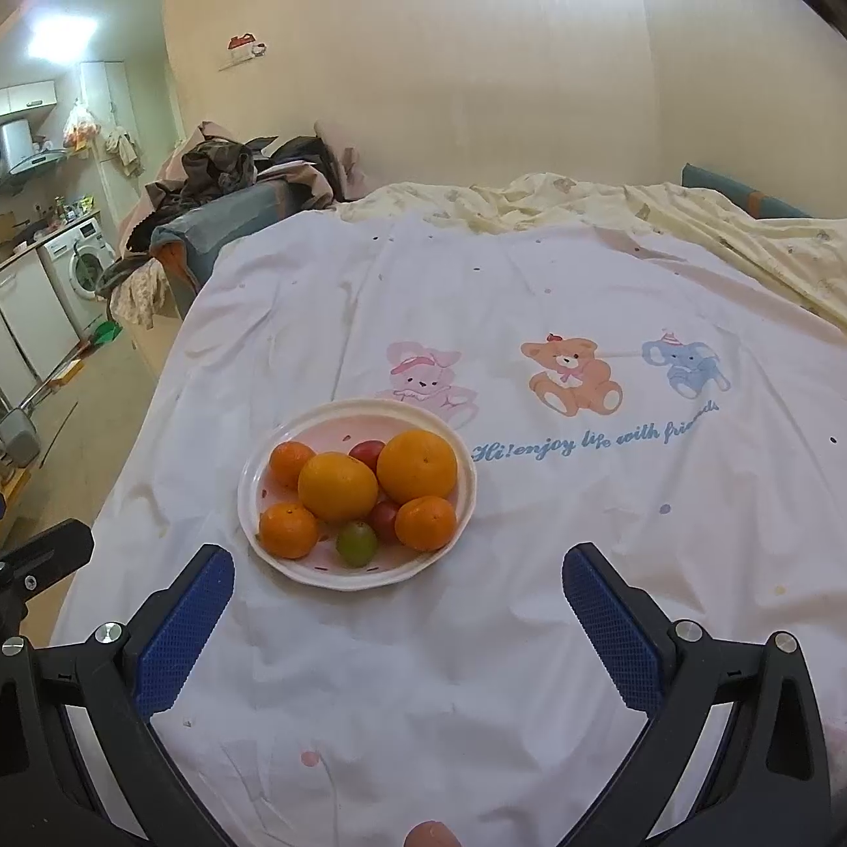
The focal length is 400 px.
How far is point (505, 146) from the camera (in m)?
1.310
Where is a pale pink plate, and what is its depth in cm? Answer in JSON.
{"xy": [339, 425], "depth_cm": 39.1}
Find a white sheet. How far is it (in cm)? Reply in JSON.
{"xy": [455, 695], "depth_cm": 20.5}
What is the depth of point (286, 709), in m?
0.204
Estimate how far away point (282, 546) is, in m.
0.270
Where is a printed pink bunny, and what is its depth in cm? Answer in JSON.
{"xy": [422, 372], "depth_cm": 45.6}
